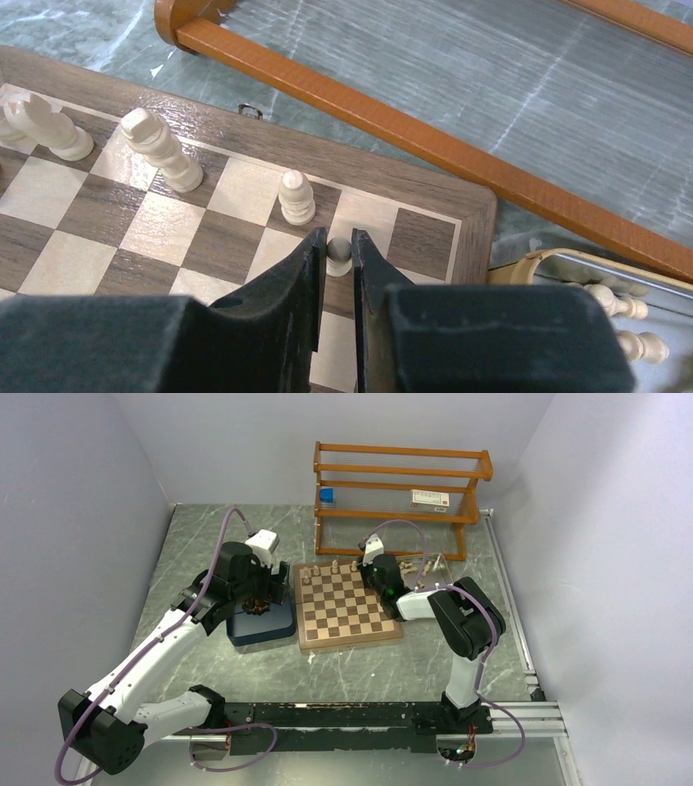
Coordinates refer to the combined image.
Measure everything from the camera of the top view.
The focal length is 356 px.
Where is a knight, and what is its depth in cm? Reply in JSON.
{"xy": [45, 127], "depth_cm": 15.2}
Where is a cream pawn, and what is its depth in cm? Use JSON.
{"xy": [339, 256], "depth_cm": 15.8}
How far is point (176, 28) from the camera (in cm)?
20.5
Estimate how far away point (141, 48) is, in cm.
23.0
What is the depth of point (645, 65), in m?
0.264
